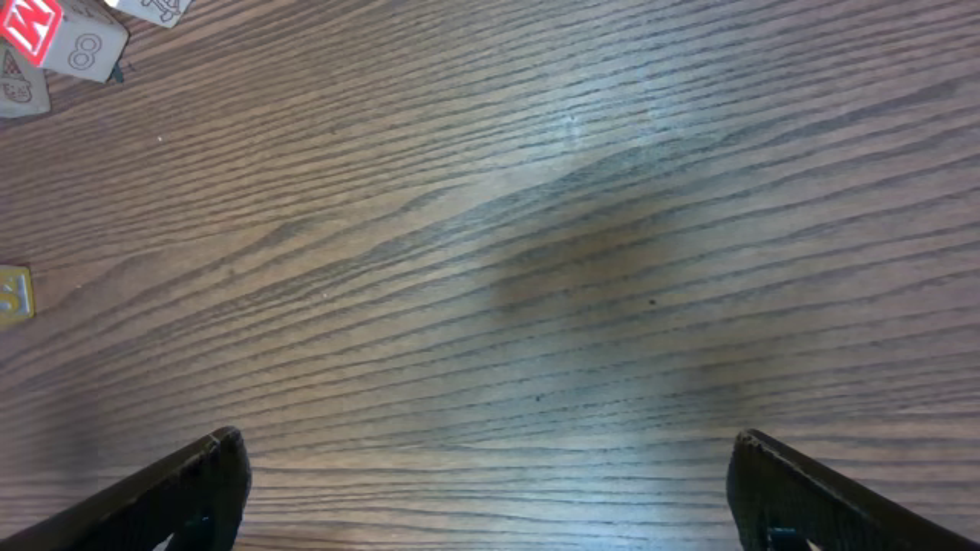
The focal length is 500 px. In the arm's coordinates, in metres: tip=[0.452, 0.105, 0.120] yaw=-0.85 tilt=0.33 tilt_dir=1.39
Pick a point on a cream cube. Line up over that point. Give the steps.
Cream cube: pixel (28, 77)
Where the gripper would land: (547, 306)
Gap right in the picture ≈ -0.271 m
Gap up in the picture ≈ 0.107 m
Picture right, in the arm's axes = (cos(yaw), sin(yaw)) = (cos(-0.85), sin(-0.85)) = (0.660, -0.751)
Picture up, in the arm's axes = (-sin(yaw), cos(yaw)) = (0.751, 0.660)
Move = gap right × picture right + gap up × picture up = -0.271 × (0.660, -0.751) + 0.107 × (0.751, 0.660) = (-0.099, 0.274) m
New position = tip + move = (0.452, 0.105) + (-0.099, 0.274) = (0.353, 0.379) m
Distance to move = √((-0.099)² + 0.274²) = 0.291 m
Lined up to begin with (within 0.02 m)? 0.291 ≥ 0.02, so no
